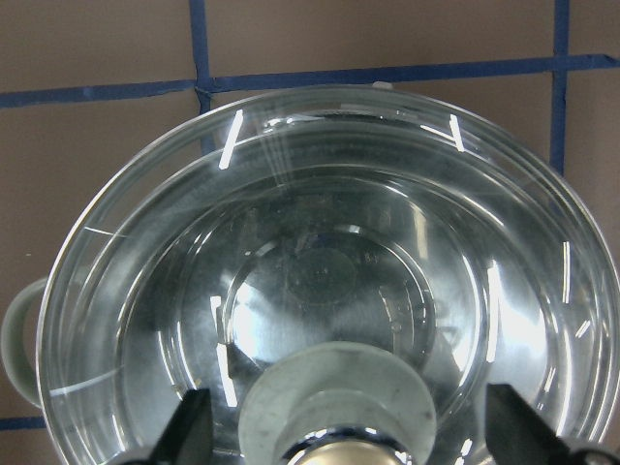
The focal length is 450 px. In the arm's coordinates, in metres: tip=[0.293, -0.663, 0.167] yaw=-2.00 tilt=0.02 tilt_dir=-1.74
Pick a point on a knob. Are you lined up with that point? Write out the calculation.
Knob: pixel (333, 408)
Going straight down, the gripper lands at: (345, 395)
Offset right in the picture: about -0.005 m
Offset up in the picture: about 0.004 m
Picture right, in the arm's axes = (cos(yaw), sin(yaw)) = (cos(-2.00), sin(-2.00)) = (-0.416, -0.909)
Picture up, in the arm's axes = (-sin(yaw), cos(yaw)) = (0.909, -0.416)
Move = offset right * picture right + offset up * picture up = -0.005 * (-0.416, -0.909) + 0.004 * (0.909, -0.416) = (0.006, 0.003) m
Target = tip + move = (0.293, -0.663) + (0.006, 0.003) = (0.299, -0.660) m
Distance to move = sqrt(0.006^2 + 0.003^2) = 0.007 m
Lined up (within 0.02 m)? 0.007 < 0.02, so yes
